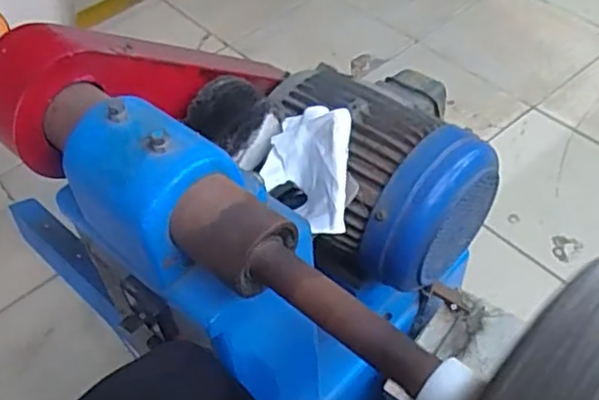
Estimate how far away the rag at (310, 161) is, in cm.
73.1
